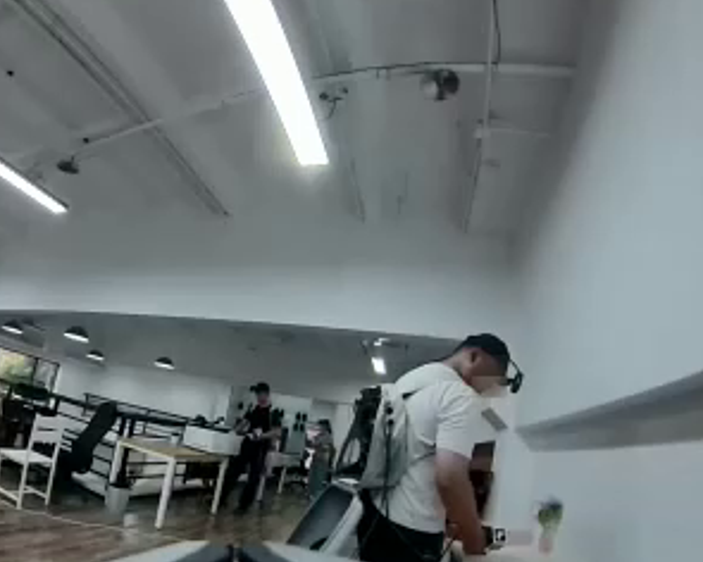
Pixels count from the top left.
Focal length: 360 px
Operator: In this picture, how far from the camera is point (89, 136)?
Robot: 314.7 centimeters
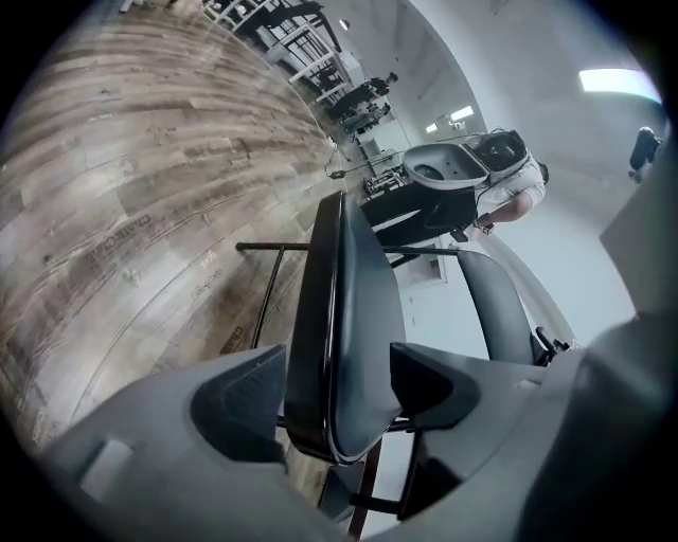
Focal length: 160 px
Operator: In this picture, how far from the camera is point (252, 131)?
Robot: 67.7 centimeters
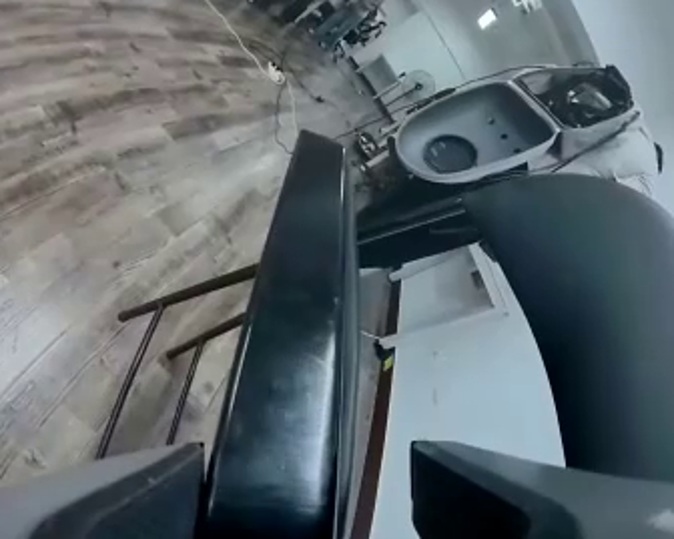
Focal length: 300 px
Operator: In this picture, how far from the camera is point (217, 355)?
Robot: 85.4 centimeters
